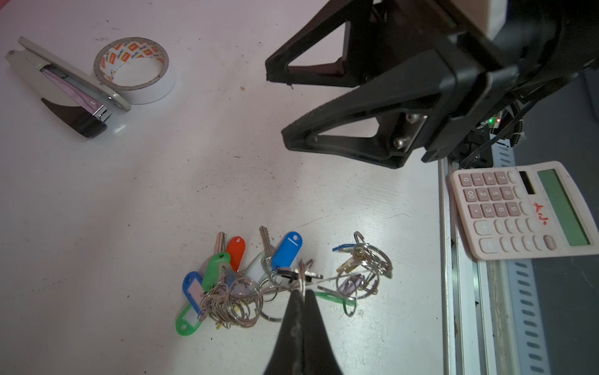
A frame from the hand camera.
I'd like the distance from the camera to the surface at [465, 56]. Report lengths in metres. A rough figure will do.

0.09 m

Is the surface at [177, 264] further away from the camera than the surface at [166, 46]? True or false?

false

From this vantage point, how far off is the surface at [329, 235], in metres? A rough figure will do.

0.27 m

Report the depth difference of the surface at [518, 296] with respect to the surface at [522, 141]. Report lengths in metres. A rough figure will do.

-0.10 m

